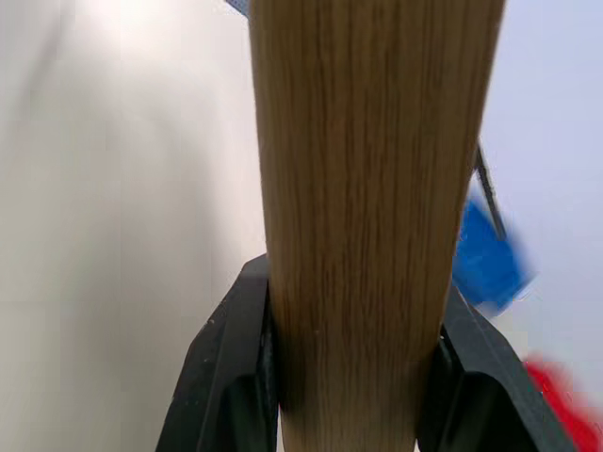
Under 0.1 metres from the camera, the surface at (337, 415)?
yes
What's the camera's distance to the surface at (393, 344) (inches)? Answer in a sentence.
The surface at (393, 344) sits 2.4 inches from the camera.
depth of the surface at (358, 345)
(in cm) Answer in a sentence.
The distance between the lens and the surface at (358, 345) is 6.2 centimetres.
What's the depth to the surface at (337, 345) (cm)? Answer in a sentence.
The z-distance from the camera to the surface at (337, 345) is 6.2 centimetres.
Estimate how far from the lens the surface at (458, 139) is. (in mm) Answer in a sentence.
The surface at (458, 139) is at a depth of 53 millimetres.
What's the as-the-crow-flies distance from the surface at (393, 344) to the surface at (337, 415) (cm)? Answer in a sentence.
The vector from the surface at (393, 344) to the surface at (337, 415) has a length of 1.9 centimetres.
